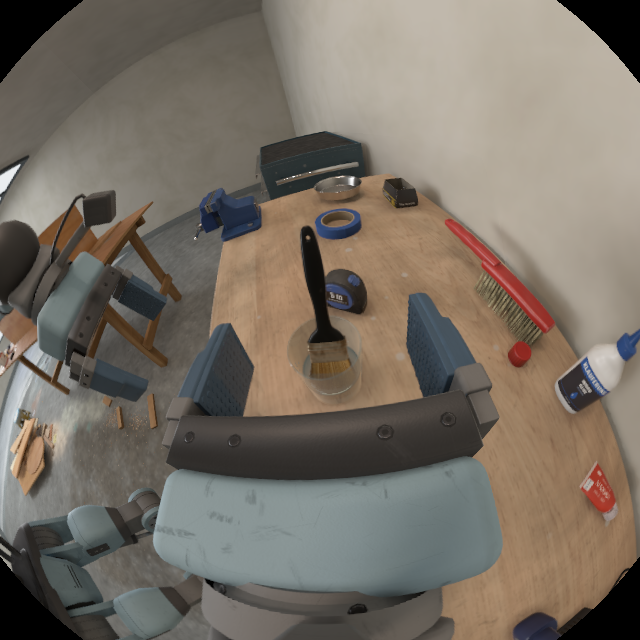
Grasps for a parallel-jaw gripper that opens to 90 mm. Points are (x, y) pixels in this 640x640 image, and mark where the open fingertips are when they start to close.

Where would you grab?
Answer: [[590, 513], [609, 480]]

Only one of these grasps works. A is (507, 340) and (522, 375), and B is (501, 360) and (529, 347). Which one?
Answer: A

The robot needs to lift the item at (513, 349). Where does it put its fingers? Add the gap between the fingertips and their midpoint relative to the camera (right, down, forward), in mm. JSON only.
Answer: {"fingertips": [[506, 344], [529, 369]], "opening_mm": 55, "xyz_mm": [297, 55, 271]}

